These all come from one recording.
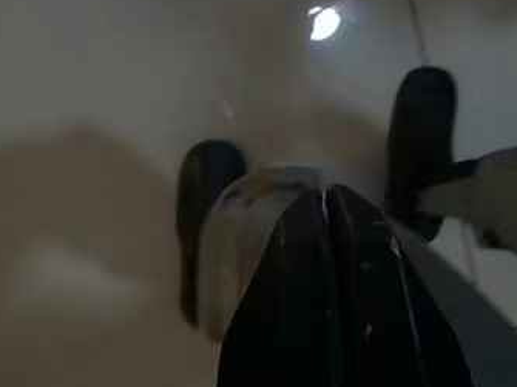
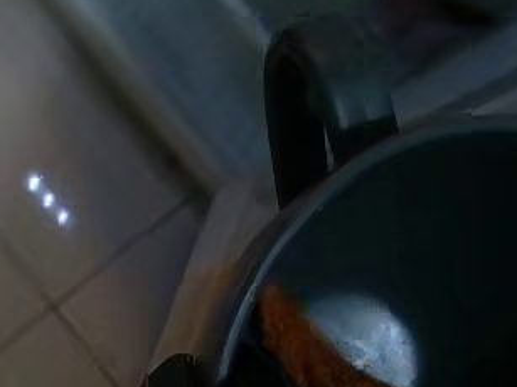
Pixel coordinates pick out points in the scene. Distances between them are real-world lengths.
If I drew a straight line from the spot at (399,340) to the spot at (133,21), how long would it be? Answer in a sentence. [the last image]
distance from the spot at (399,340) to the spot at (133,21) is roughly 73.1 cm

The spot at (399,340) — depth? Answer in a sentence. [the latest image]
The spot at (399,340) appears at a camera distance of 15.6 cm.

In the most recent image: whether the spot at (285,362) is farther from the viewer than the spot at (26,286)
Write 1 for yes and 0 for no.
0

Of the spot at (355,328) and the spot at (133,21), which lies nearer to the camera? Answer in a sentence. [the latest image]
Comparing the spot at (355,328) and the spot at (133,21), the smaller distance from the camera belongs to the spot at (355,328).

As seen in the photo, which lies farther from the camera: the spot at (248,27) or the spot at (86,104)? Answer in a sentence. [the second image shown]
Checking the spot at (248,27) against the spot at (86,104), the farther from the camera turns out to be the spot at (86,104).

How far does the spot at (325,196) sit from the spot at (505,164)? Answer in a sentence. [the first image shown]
The spot at (505,164) and the spot at (325,196) are 36.4 cm apart.

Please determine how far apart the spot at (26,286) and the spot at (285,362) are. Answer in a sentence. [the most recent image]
The direct distance between the spot at (26,286) and the spot at (285,362) works out to 73.4 cm.

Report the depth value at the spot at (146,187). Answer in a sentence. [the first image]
The camera sees the spot at (146,187) at a depth of 60.0 cm.

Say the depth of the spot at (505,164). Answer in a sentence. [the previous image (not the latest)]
Looking through the camera, the spot at (505,164) is about 43.4 cm away.

